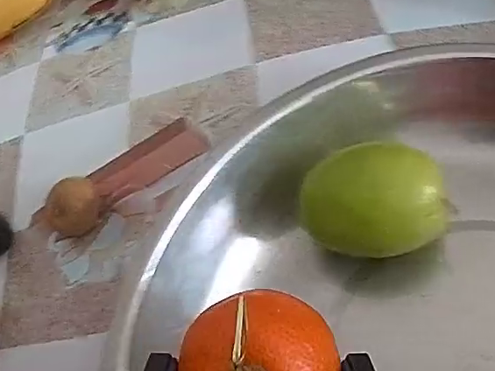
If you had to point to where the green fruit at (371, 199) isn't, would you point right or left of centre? left
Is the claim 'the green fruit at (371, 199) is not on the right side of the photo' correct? no
